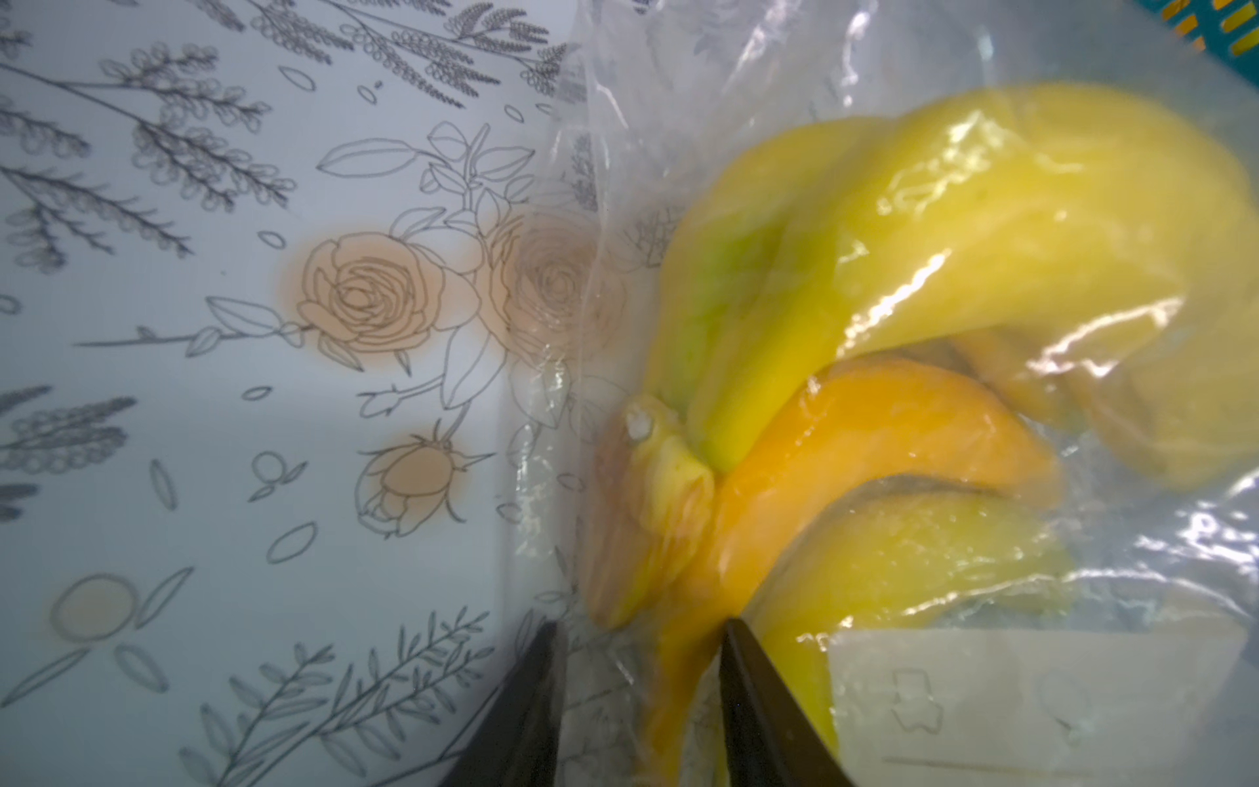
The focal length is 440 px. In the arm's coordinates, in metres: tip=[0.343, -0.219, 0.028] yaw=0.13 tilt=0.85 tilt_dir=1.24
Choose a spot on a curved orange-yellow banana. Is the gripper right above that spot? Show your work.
Curved orange-yellow banana: pixel (886, 444)
Spot straight below the gripper: (636, 640)
Error right in the image ≈ 0.036 m
Error up in the image ≈ 0.037 m
Image right, in the arm's axes = (cos(yaw), sin(yaw)) = (cos(0.13), sin(0.13)) = (0.992, 0.130)
Image up, in the arm's axes = (-sin(yaw), cos(yaw)) = (-0.130, 0.992)
Move = error right × image right + error up × image up = 0.036 × (0.992, 0.130) + 0.037 × (-0.130, 0.992) = (0.031, 0.041) m
Target = tip + move = (0.343, -0.219) + (0.031, 0.041) = (0.374, -0.178) m
Length of the move = √(0.031² + 0.041²) = 0.051 m
Lined up (within 0.02 m)? 0.051 ≥ 0.02, so no
